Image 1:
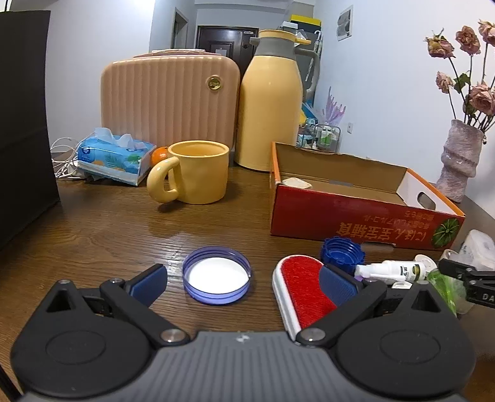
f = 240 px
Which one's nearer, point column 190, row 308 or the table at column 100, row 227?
The nearer one is point column 190, row 308.
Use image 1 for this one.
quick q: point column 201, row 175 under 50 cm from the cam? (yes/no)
yes
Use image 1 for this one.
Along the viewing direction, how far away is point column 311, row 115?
234.2 cm.
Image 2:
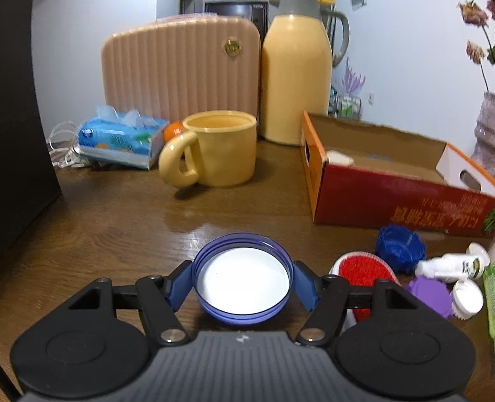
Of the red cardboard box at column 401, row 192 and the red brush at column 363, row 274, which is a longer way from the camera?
The red cardboard box, it's more distant.
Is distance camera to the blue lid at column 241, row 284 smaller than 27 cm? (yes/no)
yes
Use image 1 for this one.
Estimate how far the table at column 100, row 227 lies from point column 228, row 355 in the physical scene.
It's about 29.8 cm.
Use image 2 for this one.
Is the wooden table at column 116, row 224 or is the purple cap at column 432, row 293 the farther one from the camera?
That's the wooden table.
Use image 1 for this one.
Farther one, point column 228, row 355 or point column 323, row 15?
Point column 323, row 15 is the more distant one.
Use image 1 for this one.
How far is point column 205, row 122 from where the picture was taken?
Maybe 46.3 cm.
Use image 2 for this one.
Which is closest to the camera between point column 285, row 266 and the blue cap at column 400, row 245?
Looks like point column 285, row 266.
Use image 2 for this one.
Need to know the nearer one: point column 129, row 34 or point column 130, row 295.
point column 130, row 295
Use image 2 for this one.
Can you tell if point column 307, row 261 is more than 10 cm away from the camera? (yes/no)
yes
